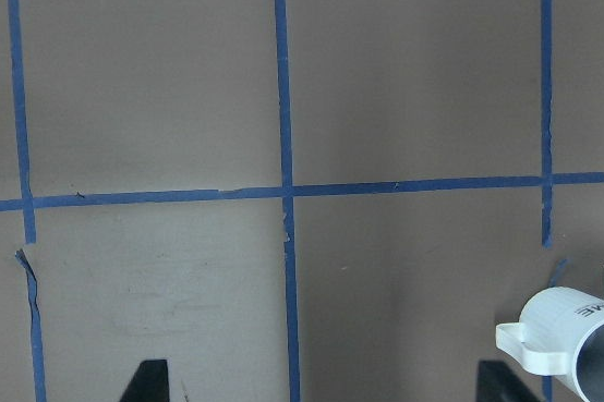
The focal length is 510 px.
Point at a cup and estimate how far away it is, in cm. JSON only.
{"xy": [568, 333], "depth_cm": 39.8}
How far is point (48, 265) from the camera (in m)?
0.472
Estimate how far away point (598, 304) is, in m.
0.408
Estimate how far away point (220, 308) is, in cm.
47.6
